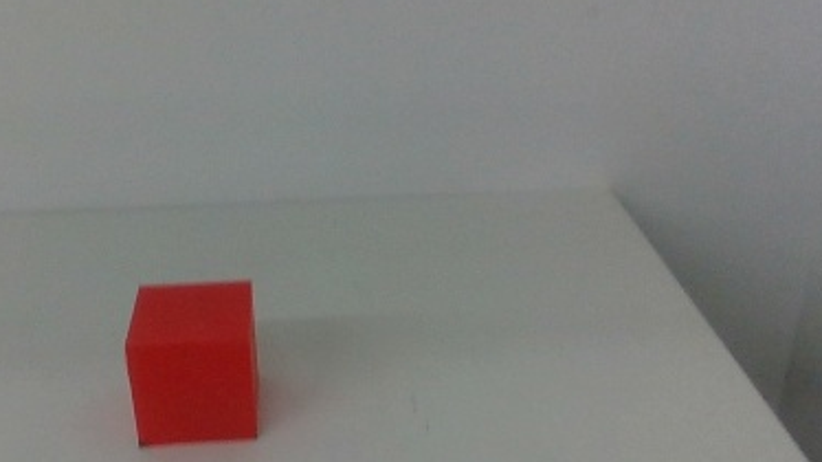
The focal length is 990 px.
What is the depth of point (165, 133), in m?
0.607
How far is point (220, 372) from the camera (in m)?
0.396
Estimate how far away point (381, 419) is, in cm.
42.2
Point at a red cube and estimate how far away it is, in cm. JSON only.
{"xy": [192, 361], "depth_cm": 39.2}
